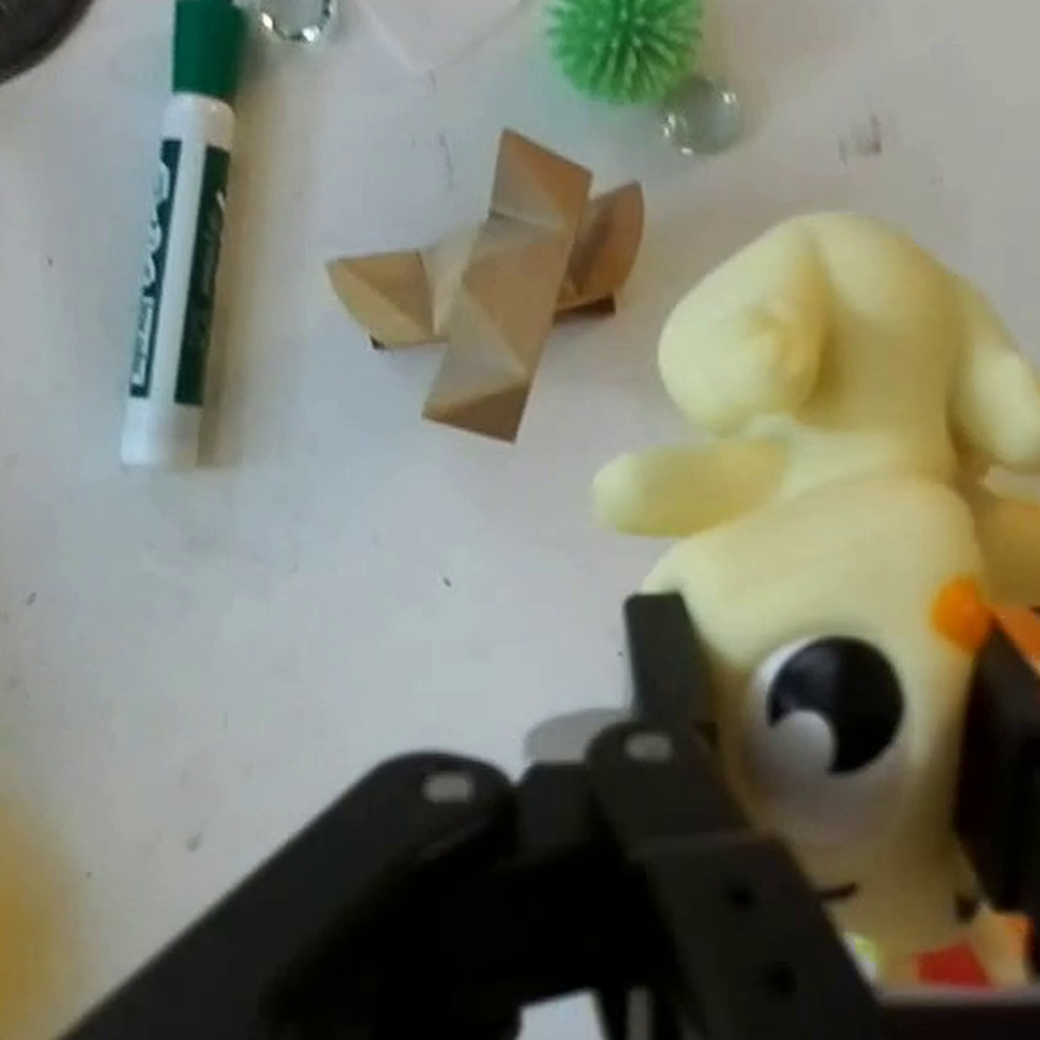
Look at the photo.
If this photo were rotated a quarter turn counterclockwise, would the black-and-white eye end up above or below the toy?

above

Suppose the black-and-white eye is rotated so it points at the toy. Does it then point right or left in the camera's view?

left

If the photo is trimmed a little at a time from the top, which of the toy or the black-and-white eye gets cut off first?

the toy

